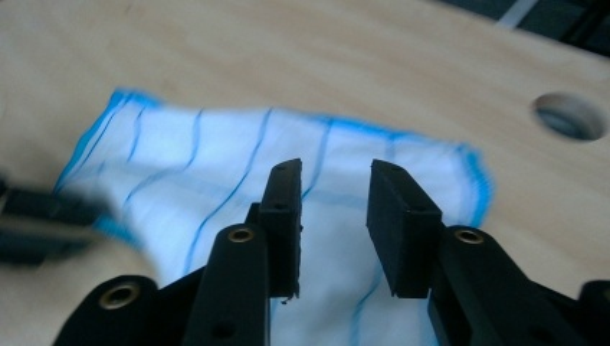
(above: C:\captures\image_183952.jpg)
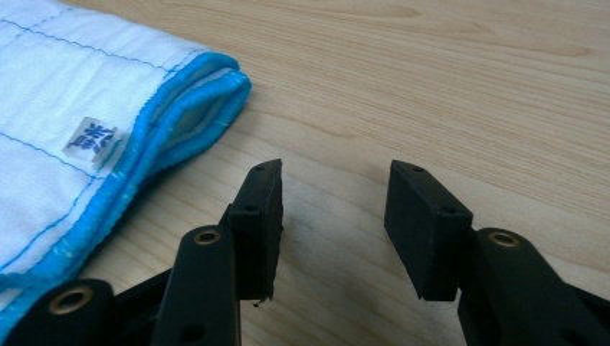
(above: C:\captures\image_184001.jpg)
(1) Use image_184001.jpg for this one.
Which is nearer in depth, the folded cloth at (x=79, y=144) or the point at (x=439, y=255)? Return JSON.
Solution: {"value": "point at (x=439, y=255)"}
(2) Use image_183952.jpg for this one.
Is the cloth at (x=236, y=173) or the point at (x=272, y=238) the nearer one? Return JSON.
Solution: {"value": "point at (x=272, y=238)"}
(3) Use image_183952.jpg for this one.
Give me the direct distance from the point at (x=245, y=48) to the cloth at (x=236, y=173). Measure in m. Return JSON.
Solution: {"value_m": 0.141}
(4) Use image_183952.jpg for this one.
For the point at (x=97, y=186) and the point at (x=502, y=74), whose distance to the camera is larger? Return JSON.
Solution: {"value": "point at (x=502, y=74)"}
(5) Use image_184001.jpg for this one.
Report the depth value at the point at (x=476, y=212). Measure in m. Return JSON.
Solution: {"value_m": 0.113}
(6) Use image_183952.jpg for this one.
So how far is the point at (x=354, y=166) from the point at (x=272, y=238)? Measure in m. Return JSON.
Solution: {"value_m": 0.150}
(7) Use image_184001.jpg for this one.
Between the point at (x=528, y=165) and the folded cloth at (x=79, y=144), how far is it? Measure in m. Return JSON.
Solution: {"value_m": 0.164}
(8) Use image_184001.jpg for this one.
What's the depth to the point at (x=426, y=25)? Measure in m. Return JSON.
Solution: {"value_m": 0.167}
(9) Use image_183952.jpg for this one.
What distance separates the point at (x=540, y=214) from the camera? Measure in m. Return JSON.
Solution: {"value_m": 0.194}
